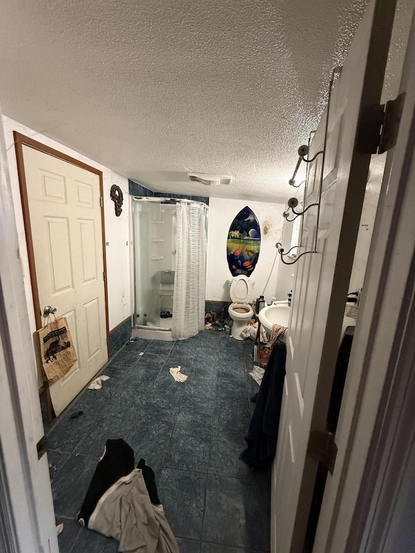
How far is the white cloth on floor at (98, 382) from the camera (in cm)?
213.6
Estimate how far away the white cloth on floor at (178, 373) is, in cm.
233.8
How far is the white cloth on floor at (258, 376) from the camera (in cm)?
239.7
